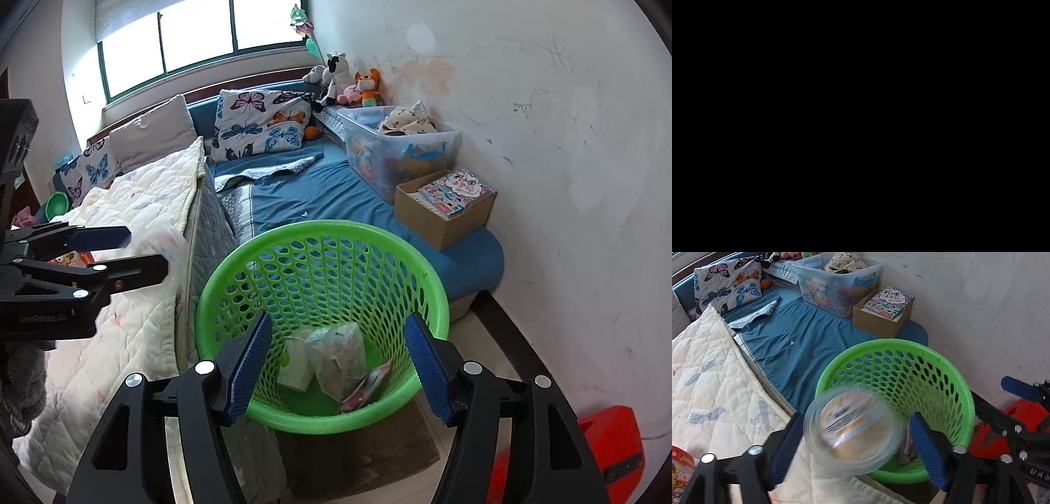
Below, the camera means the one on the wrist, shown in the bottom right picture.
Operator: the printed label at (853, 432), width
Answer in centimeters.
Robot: 4.4 centimeters
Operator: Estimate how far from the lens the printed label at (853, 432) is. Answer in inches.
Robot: 4.7 inches
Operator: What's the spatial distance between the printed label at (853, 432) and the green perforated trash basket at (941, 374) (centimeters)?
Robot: 28.7 centimeters
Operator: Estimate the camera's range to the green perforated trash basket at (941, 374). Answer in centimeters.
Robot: 34.1 centimeters
